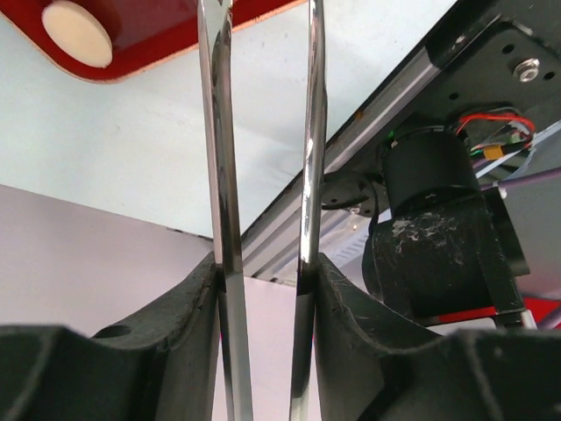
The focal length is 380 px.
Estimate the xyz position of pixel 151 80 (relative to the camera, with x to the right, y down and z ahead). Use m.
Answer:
(-0.089, -0.090, 0.258)

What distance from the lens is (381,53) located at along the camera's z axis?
23.9cm

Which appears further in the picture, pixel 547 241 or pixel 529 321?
pixel 547 241

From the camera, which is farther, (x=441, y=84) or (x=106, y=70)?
(x=441, y=84)

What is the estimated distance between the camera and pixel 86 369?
42mm

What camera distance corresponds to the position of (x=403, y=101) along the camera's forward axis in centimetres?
27.0

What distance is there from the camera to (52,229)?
42.6cm

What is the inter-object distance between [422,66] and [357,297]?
20.9 centimetres

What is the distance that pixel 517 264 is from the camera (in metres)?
0.209

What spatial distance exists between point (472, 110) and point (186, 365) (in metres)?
0.273

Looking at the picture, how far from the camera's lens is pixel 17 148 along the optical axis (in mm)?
316

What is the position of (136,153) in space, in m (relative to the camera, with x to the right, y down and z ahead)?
(-0.123, -0.049, 0.319)

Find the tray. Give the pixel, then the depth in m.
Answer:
(141,44), 0.232 m

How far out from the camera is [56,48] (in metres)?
0.219

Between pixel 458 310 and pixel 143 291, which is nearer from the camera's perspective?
pixel 458 310

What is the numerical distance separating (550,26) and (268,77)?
0.171 m

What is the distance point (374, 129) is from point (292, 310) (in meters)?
0.327

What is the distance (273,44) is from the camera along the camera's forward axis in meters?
0.235
